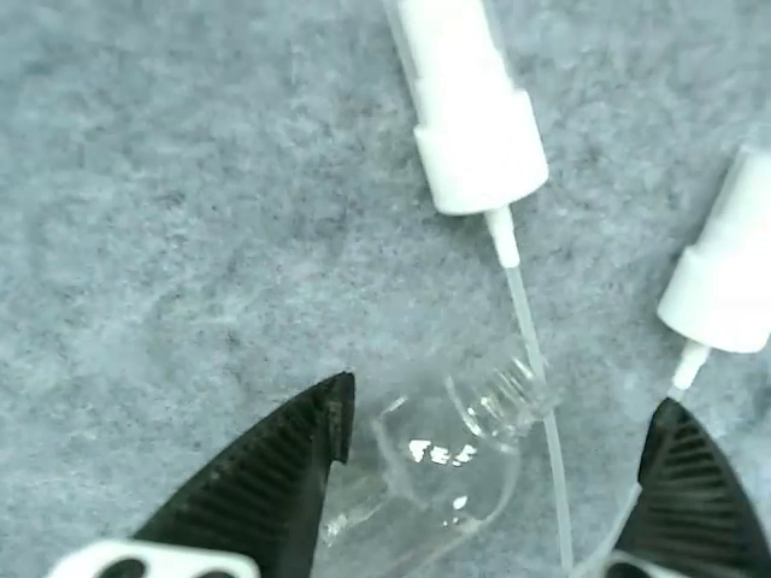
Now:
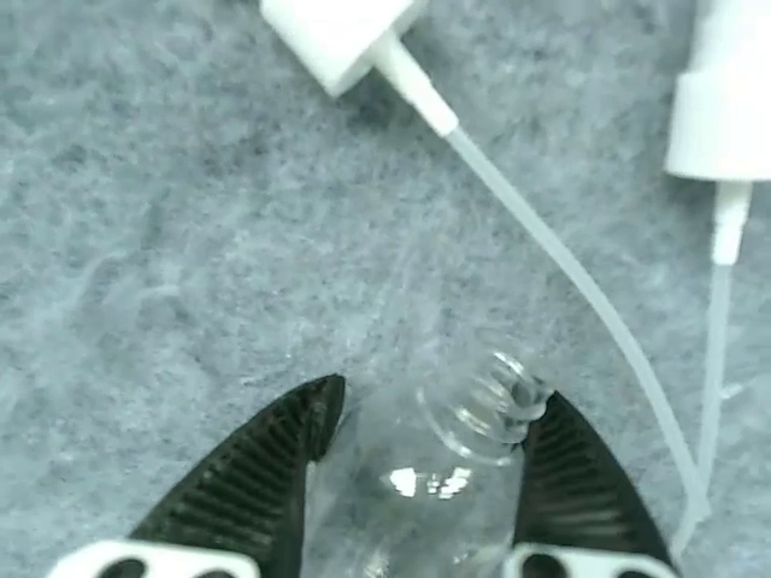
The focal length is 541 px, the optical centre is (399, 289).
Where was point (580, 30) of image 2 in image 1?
[622, 196]
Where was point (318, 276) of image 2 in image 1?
[360, 329]
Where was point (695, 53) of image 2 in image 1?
[703, 242]
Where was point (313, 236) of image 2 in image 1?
[366, 299]
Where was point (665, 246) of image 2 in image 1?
[640, 360]
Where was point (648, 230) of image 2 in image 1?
[630, 346]
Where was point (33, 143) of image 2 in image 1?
[136, 180]
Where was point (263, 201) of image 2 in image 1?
[331, 265]
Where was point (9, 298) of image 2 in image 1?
[71, 297]
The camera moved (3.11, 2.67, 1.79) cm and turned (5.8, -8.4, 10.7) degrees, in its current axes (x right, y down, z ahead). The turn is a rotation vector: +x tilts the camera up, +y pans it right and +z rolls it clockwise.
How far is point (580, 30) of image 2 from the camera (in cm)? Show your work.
Match in image 1: (622, 196)
Lens distortion: small
With the camera's turn undone = (622, 196) rotated by (-5.8, 8.4, -10.7) degrees = (698, 197)
Shift in y = 197 - 30 = 167 px
Pixels from centre = 197 - 289 = -92 px
Depth = (focal length * move down - pixels from centre * move ahead) / shift = (541 * 2.67 - (-92) * 1.79) / 167 = (1444.47 - (-164.68)) / 167 = 1609.15 / 167 = 9.6 cm
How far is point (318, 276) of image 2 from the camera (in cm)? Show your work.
Match in image 1: (360, 329)
Lens distortion: small
With the camera's turn undone = (360, 329) rotated by (-5.8, 8.4, -10.7) degrees = (452, 384)
Shift in x = 452 - 318 = 134 px
Pixels from centre = 452 - 399 = 53 px
Depth = (focal length * move right - pixels from centre * move ahead) / shift = (541 * 3.11 - 53 * 1.79) / 134 = (1682.51 - 94.87) / 134 = 1587.64 / 134 = 11.8 cm
